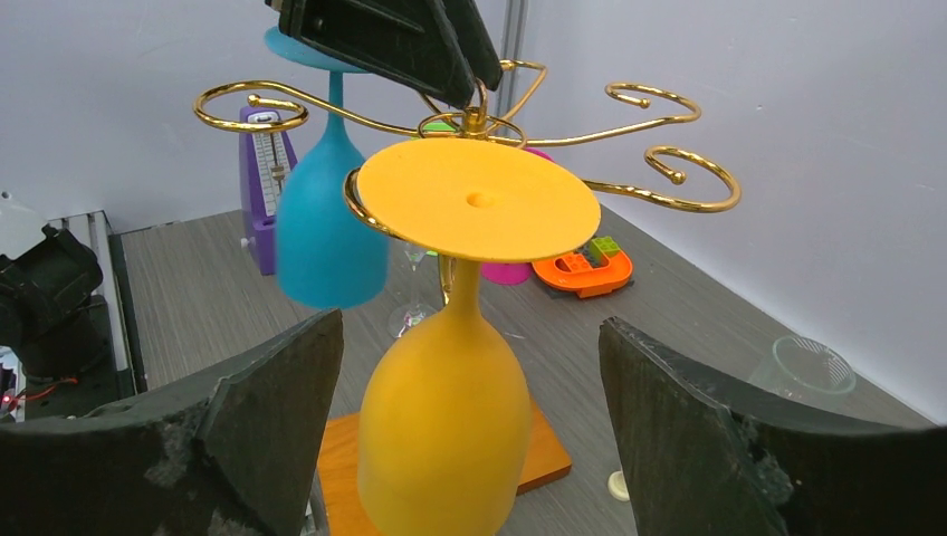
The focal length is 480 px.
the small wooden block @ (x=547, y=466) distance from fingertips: 33.0 centimetres
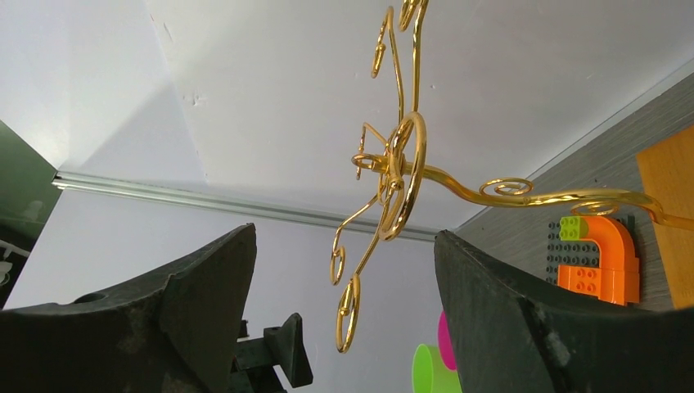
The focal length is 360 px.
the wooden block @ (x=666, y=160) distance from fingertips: 38.8 centimetres
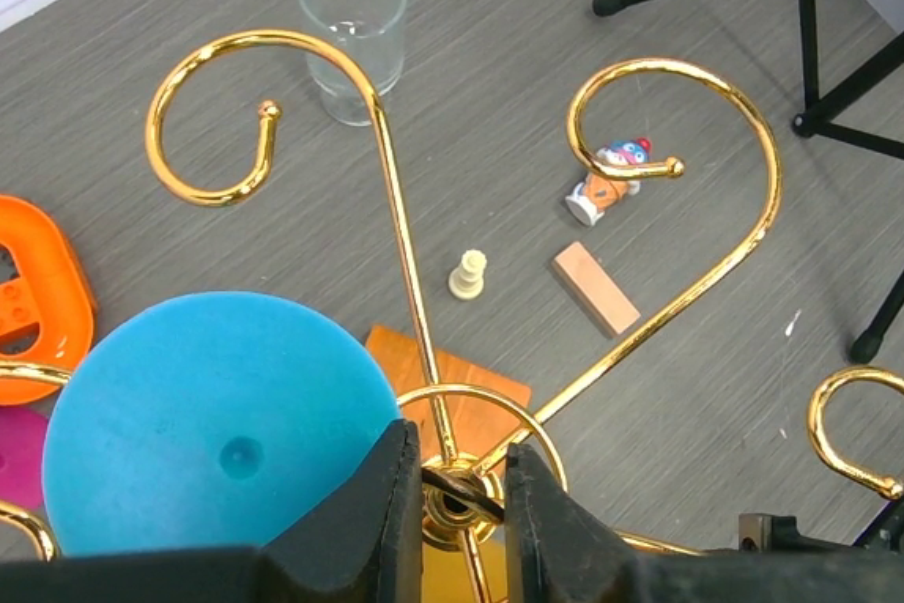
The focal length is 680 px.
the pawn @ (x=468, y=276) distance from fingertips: 33.2 centimetres
